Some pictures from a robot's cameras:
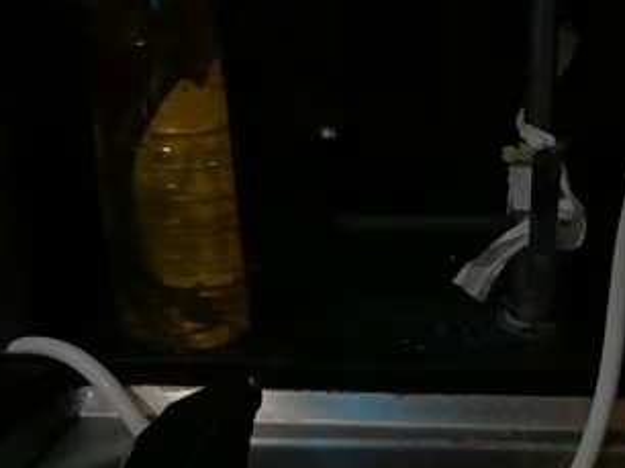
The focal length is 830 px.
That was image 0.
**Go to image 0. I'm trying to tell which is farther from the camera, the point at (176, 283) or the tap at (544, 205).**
the point at (176, 283)

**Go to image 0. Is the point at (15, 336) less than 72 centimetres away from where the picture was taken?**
yes

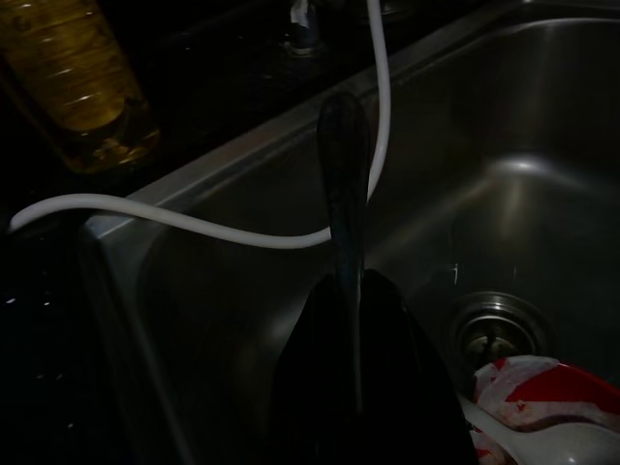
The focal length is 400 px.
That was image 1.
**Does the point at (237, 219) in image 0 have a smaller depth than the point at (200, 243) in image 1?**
no

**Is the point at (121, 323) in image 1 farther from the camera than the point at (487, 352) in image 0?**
no

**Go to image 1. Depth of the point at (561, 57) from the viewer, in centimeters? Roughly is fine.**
43 centimetres

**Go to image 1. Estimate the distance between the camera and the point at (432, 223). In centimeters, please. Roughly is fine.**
49 centimetres

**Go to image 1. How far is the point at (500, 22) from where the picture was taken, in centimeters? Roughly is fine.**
43 centimetres

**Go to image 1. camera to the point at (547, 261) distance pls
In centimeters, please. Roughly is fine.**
44 centimetres

